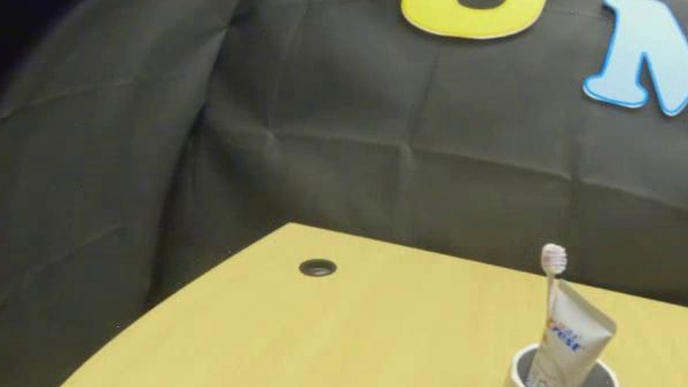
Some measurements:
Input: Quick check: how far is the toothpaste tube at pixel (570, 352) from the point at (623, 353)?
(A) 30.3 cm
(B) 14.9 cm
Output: (A)
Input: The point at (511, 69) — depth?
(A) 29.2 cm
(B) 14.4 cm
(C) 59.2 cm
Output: (C)
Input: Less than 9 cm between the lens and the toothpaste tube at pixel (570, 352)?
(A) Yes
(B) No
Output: (B)
